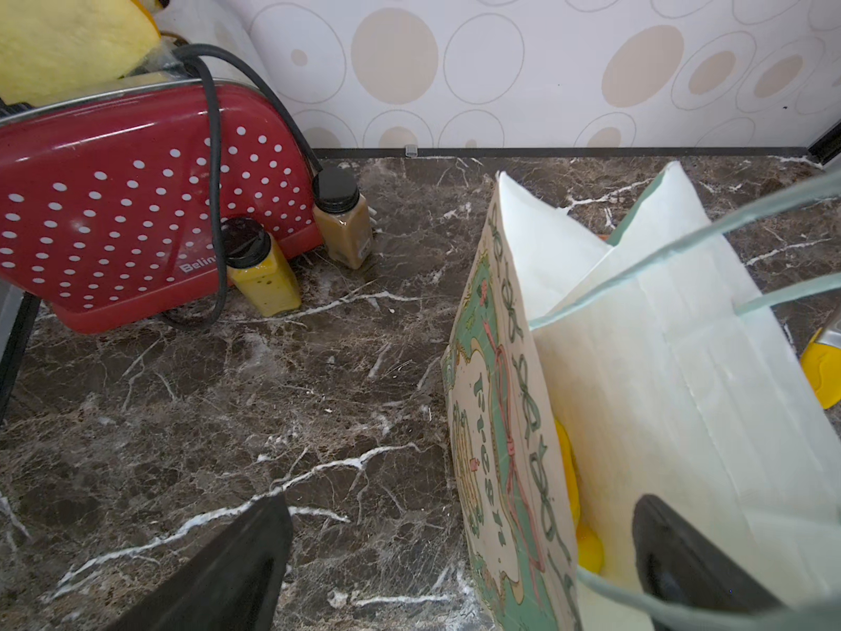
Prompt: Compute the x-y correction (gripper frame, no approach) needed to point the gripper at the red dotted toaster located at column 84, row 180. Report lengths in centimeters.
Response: 25.6 left, then 5.6 up

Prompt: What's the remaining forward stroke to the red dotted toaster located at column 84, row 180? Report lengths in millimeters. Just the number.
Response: 193

